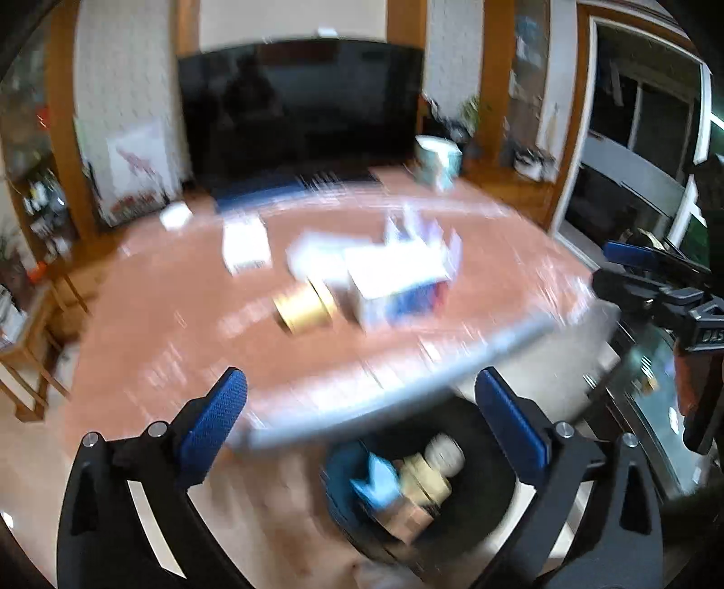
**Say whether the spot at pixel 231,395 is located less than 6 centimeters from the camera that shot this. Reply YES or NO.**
NO

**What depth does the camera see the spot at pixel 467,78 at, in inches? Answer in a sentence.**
The camera is separated from the spot at pixel 467,78 by 60.9 inches.

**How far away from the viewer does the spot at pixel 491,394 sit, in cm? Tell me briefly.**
The spot at pixel 491,394 sits 9.1 centimeters from the camera.

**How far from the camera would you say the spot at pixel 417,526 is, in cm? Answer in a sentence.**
In camera coordinates, the spot at pixel 417,526 has a depth of 29.3 centimeters.

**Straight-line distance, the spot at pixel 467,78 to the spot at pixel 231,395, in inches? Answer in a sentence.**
The actual distance between the spot at pixel 467,78 and the spot at pixel 231,395 is close to 95.7 inches.

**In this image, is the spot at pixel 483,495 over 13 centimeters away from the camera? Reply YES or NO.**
YES

